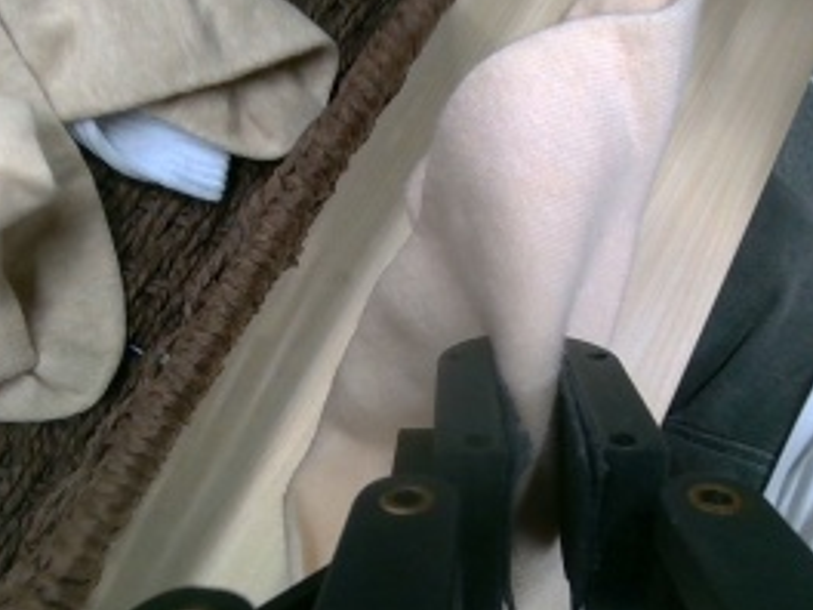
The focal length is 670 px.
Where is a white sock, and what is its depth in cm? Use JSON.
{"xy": [152, 152], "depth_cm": 21.5}
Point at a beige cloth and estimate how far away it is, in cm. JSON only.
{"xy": [534, 177], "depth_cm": 9.0}
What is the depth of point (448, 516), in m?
0.068
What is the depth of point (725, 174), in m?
0.316
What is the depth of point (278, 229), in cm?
13.2
